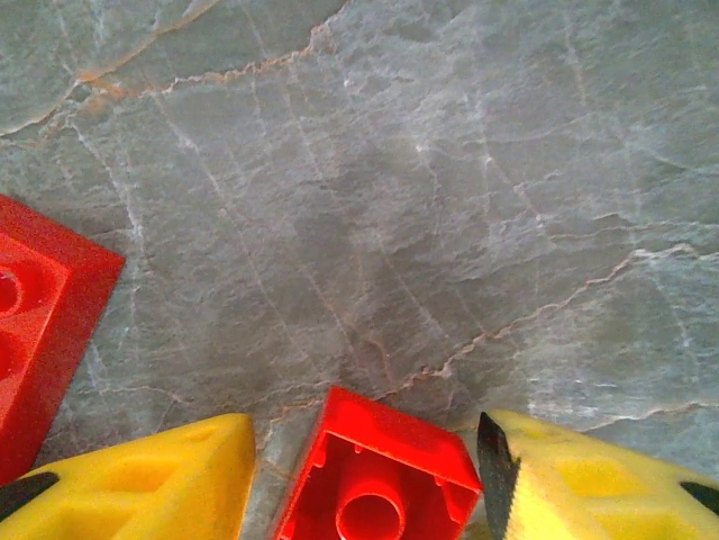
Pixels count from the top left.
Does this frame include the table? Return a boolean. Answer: True
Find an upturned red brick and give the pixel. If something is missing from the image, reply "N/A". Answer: column 380, row 484
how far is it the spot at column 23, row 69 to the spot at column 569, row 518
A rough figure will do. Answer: Around 0.13 m
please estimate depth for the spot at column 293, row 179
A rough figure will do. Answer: Around 0.10 m
